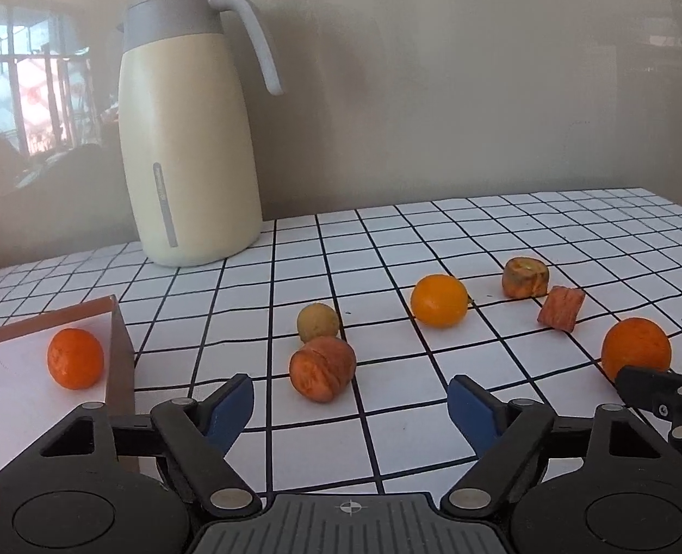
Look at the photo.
Looking at this photo, what's the depth of pixel (106, 181)? Report lengths in cm.
Pixel (106, 181) sits about 45.3 cm away.

Identify whichever of pixel (308, 146) and pixel (332, 438) lies farther from the camera.
That would be pixel (308, 146).

Please compute the straight-line distance between pixel (368, 487) and pixel (106, 181). Report lengths in cm.
I'd say 48.1 cm.

How far does the camera sit from pixel (543, 86)? Report lengths in cm.
That's 46.2 cm.

From where this photo was taken, how far away is pixel (243, 202)? Report lengths in cm.
It's roughly 37.9 cm from the lens.

Distance of pixel (543, 86) relative to pixel (28, 341)? Report lengths in cm.
About 62.3 cm.

Give me the depth of pixel (28, 341). Report lengths in cm.
It's about 21.1 cm away.

How much distance separates the camera from pixel (368, 487)? Report lengths in cm.
Close to 15.5 cm.

